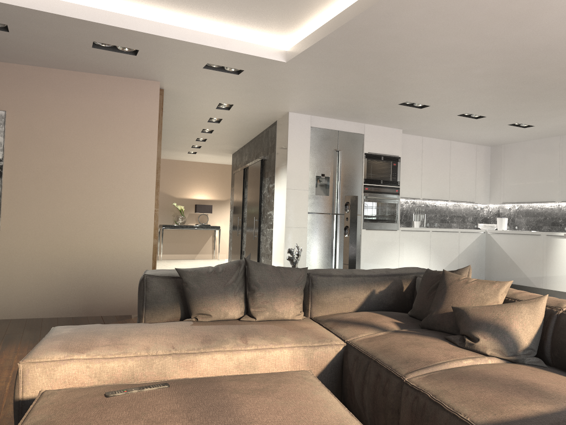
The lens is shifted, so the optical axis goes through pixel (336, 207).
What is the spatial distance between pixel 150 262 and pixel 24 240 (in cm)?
119

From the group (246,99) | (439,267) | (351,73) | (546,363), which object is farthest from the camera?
(439,267)

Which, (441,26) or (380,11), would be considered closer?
(380,11)

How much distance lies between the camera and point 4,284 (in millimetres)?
4724

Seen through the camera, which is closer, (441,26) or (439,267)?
(441,26)

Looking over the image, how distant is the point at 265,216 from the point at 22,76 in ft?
12.1

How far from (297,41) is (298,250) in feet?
6.30

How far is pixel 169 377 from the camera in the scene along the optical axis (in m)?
2.33

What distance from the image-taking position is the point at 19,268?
4.77 m

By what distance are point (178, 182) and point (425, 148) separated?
273 inches

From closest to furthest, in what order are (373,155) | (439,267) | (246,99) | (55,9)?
1. (55,9)
2. (246,99)
3. (373,155)
4. (439,267)

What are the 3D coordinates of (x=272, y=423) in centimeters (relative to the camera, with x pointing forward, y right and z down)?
(144, -19, 64)

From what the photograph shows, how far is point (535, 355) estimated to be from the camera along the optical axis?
7.82 feet

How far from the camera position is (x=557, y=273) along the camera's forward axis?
7096 mm

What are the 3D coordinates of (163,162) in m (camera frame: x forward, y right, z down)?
(12.10, -4.29, -1.12)

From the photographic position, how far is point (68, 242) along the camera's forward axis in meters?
4.92

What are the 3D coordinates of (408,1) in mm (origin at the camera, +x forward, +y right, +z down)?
(3191, 476, -1352)

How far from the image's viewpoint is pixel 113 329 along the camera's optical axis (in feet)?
8.63

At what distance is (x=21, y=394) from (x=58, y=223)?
10.4ft

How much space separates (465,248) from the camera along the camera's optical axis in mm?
8078

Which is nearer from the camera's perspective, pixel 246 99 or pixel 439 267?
pixel 246 99

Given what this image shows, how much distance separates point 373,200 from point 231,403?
5.72m

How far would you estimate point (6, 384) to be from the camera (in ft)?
9.61
